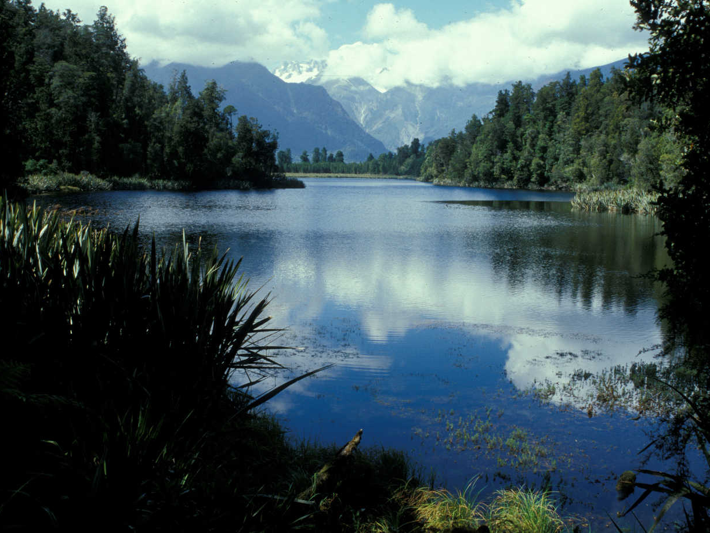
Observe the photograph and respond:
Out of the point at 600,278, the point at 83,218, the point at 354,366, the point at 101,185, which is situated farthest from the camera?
the point at 101,185

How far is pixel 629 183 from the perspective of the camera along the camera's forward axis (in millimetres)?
64358

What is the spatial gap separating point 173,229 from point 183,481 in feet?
96.4

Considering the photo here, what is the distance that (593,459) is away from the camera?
7455mm

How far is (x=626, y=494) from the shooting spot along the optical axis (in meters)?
6.14

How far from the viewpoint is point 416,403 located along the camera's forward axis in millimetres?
9225

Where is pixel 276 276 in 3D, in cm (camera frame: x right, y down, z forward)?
(-277, 34, 1971)

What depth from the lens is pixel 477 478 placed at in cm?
681

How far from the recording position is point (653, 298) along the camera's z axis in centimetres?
1756

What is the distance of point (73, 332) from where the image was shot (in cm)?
478

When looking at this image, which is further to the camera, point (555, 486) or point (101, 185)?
point (101, 185)

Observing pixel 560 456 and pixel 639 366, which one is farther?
pixel 639 366

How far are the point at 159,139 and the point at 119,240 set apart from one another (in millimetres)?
79104

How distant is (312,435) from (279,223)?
99.6 ft

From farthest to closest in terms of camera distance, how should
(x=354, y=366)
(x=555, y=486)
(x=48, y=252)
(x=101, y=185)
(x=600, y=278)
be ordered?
(x=101, y=185) → (x=600, y=278) → (x=354, y=366) → (x=555, y=486) → (x=48, y=252)

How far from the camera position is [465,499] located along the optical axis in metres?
5.68

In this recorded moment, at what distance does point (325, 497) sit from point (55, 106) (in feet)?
245

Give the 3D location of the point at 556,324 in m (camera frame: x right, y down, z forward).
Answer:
(5.25, 1.51, 14.62)

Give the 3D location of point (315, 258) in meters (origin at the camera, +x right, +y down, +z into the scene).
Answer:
(-1.67, -0.33, 23.67)

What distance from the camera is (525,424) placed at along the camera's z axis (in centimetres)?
841

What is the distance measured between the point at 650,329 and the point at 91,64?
81832 millimetres

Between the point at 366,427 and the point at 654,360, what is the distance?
6842 millimetres
